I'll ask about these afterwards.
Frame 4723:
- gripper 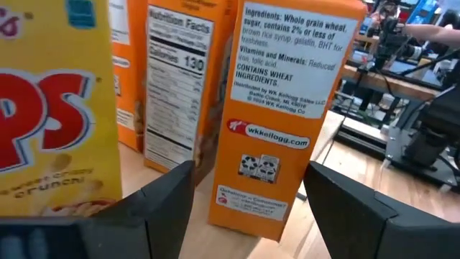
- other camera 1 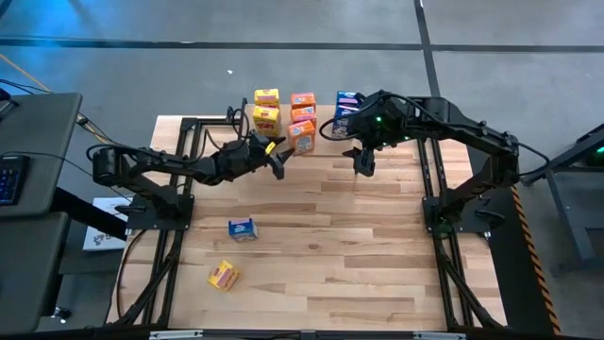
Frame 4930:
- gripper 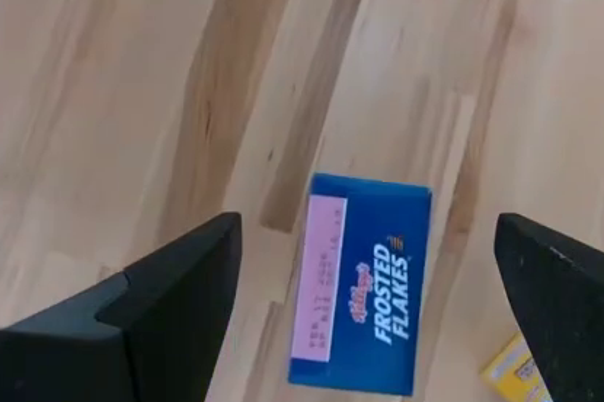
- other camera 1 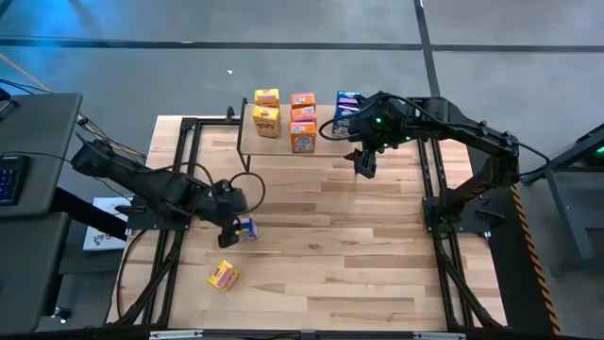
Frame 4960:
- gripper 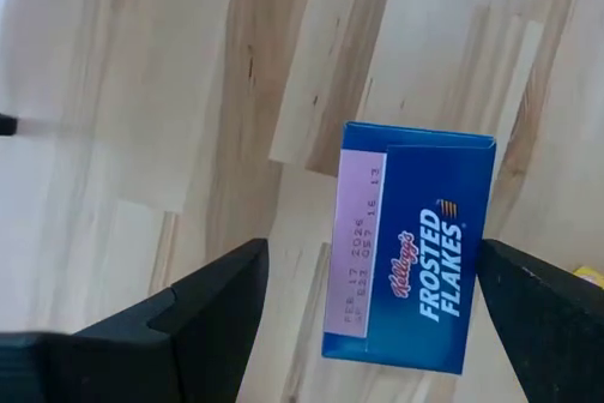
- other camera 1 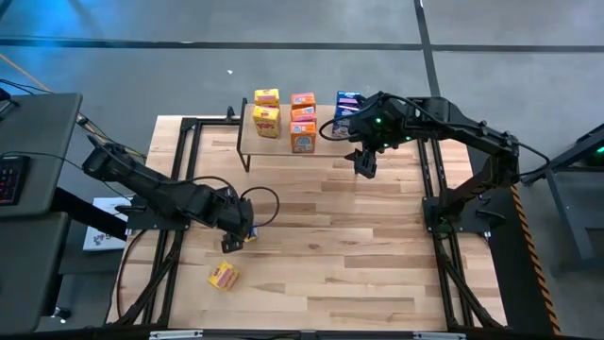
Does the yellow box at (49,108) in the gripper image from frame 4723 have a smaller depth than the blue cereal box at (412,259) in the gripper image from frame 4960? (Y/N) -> Y
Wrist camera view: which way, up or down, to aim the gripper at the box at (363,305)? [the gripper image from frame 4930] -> down
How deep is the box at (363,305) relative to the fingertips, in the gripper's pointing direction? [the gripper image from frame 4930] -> around 3.4 centimetres
